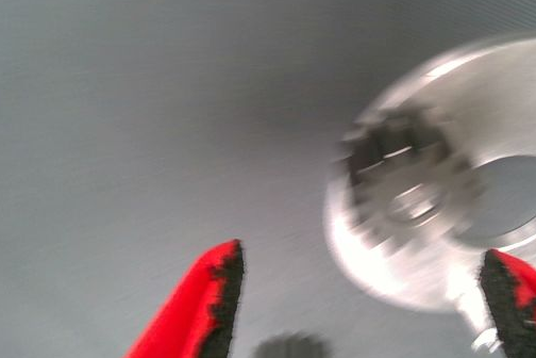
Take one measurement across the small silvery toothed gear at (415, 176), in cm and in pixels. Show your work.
Physical size ≈ 3.6 cm
Edge pixels: (351, 188), (470, 166)
Size in pixels = √((470 - 351)² + (188 - 166)²) = 121 px
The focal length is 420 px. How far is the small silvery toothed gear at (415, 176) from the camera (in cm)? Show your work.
Distance from the camera = focal length × physical size / size in pixels = 420 × 3.6 / 121 = 12.5 cm
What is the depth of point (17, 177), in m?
0.145
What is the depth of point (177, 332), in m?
0.067
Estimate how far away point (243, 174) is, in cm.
15.1
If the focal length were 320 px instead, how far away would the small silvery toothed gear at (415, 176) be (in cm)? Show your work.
Distance from the camera = focal length × physical size / size in pixels = 320 × 3.6 / 121 = 9.5 cm
